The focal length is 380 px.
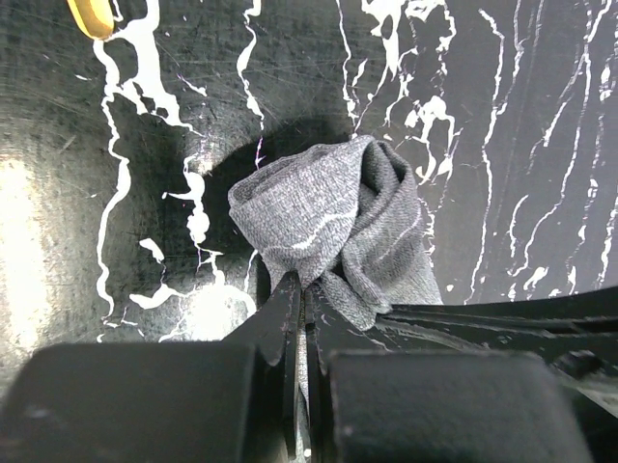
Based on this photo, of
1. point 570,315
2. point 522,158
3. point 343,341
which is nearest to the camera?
point 343,341

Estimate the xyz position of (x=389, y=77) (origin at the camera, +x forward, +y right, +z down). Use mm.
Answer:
(168, 35, -71)

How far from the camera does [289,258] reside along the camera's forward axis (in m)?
0.124

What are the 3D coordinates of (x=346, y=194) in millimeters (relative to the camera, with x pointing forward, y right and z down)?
(124, 12, -13)

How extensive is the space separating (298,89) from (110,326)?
0.121 meters

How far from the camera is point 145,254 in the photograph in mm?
145

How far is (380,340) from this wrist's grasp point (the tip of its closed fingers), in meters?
0.036

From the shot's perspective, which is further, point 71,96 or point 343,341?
point 71,96

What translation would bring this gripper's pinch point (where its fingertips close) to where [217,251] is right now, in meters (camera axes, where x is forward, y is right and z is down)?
(0.008, -0.037, -0.013)

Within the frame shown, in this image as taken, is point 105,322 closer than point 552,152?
Yes

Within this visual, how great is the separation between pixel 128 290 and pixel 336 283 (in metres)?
0.082

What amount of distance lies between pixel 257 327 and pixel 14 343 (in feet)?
0.348

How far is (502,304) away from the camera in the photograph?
123mm

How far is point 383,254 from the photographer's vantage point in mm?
141

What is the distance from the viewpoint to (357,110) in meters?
0.166

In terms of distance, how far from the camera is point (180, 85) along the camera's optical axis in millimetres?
134

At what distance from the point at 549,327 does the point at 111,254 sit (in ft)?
0.489

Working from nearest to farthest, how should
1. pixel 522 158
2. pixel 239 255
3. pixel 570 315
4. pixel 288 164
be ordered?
pixel 570 315 < pixel 288 164 < pixel 239 255 < pixel 522 158

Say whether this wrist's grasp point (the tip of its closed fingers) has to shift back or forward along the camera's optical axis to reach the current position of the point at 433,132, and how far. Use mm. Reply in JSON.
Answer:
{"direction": "forward", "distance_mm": 37}

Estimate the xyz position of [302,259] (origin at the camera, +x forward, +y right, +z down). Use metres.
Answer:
(0.124, -0.003, 0.008)

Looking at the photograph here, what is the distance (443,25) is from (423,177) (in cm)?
7.0

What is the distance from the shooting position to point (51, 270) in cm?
13.3

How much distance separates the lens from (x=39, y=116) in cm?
11.9

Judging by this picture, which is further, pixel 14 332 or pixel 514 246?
pixel 514 246

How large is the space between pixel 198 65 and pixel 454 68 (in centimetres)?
12.1

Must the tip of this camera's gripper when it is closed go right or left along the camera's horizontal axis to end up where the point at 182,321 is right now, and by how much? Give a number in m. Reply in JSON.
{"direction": "left", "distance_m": 0.052}

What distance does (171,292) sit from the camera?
0.154m
